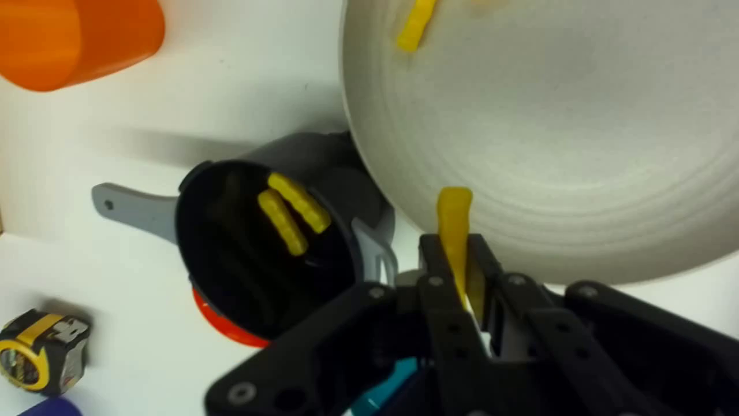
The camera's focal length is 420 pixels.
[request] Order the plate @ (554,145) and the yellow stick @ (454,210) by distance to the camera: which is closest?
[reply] The yellow stick
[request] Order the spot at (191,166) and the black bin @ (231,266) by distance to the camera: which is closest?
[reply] The black bin @ (231,266)
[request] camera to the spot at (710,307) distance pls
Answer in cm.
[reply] Approximately 26.4 cm
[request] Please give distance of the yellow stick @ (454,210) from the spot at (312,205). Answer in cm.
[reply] Approximately 13.5 cm
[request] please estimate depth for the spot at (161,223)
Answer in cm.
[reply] Approximately 25.5 cm
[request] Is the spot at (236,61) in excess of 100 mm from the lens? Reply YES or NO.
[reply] YES
